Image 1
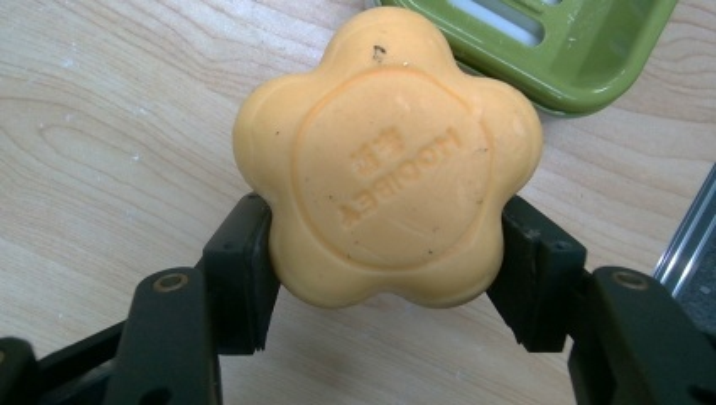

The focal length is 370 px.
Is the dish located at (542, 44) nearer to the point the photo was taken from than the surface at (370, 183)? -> No.
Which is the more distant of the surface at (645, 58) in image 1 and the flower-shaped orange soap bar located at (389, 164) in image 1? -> surface at (645, 58) in image 1
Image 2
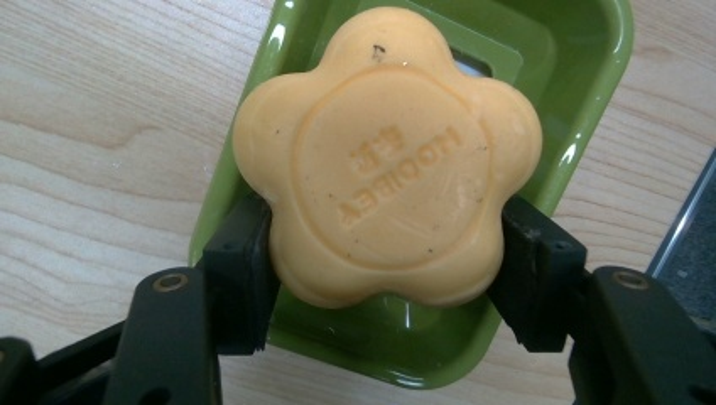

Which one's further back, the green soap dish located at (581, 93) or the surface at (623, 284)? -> green soap dish located at (581, 93)
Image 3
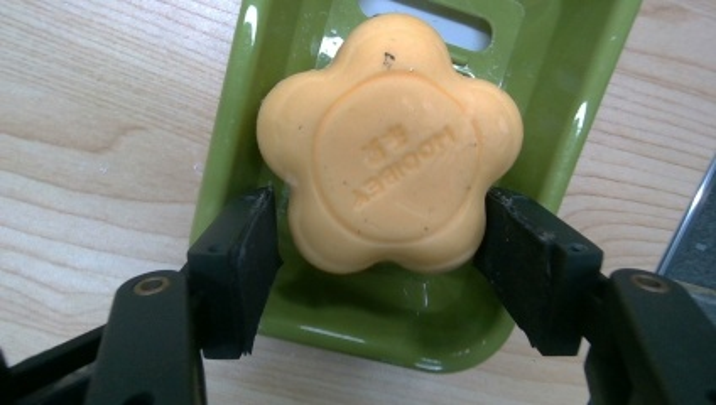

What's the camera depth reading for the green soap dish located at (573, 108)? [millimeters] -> 97
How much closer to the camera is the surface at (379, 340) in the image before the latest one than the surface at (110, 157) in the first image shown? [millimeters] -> 24
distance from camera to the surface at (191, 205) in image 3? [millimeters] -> 128
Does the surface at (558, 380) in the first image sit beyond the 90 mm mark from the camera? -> Yes.
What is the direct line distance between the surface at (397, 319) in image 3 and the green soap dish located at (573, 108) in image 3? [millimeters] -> 80
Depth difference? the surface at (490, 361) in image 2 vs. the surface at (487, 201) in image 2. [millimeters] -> 78
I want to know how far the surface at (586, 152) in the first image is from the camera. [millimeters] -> 154
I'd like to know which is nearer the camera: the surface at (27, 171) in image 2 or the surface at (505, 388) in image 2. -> surface at (27, 171) in image 2
